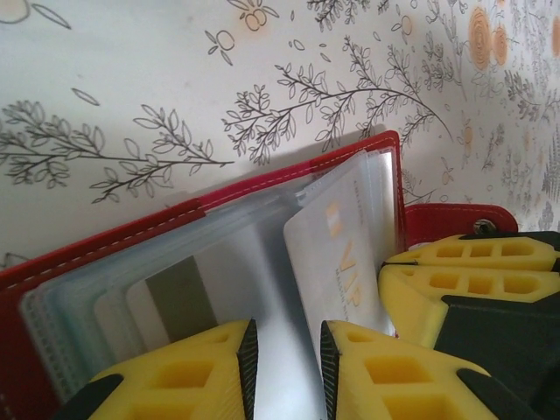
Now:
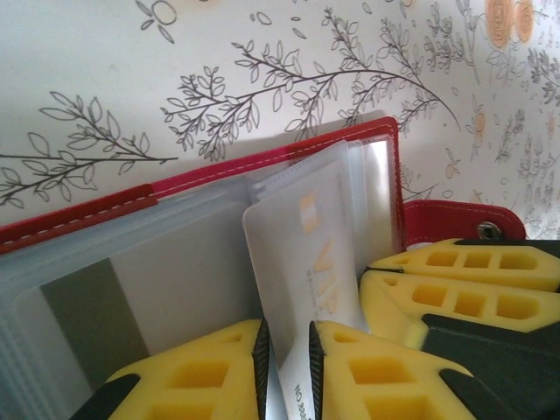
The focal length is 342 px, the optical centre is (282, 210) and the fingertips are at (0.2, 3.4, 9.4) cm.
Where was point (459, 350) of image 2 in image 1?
[476, 322]
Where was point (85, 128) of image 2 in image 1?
[165, 135]
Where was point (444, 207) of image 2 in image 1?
[443, 209]
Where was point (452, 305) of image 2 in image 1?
[466, 287]
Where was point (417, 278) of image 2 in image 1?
[431, 268]
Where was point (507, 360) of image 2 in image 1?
[517, 326]
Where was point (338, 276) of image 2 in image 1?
[360, 273]
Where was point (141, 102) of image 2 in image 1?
[207, 114]
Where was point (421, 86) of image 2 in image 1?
[420, 102]
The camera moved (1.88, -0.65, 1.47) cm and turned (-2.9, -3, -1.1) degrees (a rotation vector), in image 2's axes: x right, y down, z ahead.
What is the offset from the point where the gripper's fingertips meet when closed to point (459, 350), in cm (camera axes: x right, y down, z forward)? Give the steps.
Match in image 1: (476, 322)
Lens distortion: small
Without the rotation = (476, 322) rotated by (2.9, 3, 1.1) degrees = (495, 310)
Disparity in y = 310 - 350 = -40 px
Pixels from centre = 310 - 210 = 100 px
Depth = (focal length * move down - pixels from centre * move ahead) / disparity = (342 * (-0.65) - 100 * 1.47) / (-40) = (-222.3 - 147) / (-40) = -369.3 / (-40) = 9.2 cm
Right of the camera = (x - centre x) * depth / focal length = (459 - 282) * 9.2 / 342 = 4.8 cm
Down from the camera = (y - centre y) * depth / focal length = (350 - 210) * 9.2 / 342 = 3.8 cm
Offset = (right, down, depth) - fingertips = (4.8, 3.8, 9.2) - (0.2, 3.4, 9.4) = (4.6, 0.4, -0.2) cm
Between the fingers? maybe
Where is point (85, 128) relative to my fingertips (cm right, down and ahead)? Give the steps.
Match in image 1: (165, 135)
Lens distortion: small
Without the rotation = (165, 135) rotated by (2.9, 3, 1.1) degrees = (185, 116)
Disparity in x = 185 - 85 = 100 px
Pixels from centre = 185 - 282 = -97 px
Depth = (focal length * move right - pixels from centre * move ahead) / disparity = (342 * 1.88 - (-97) * 1.47) / 100 = (642.96 - (-142.59)) / 100 = 785.55 / 100 = 7.9 cm
Right of the camera = (x - centre x) * depth / focal length = (85 - 282) * 7.9 / 342 = -4.6 cm
Down from the camera = (y - centre y) * depth / focal length = (128 - 210) * 7.9 / 342 = -1.9 cm
Offset = (right, down, depth) - fingertips = (-4.6, -1.9, 7.9) - (0.2, 3.4, 9.4) = (-4.8, -5.3, -1.5) cm
Between the fingers? no
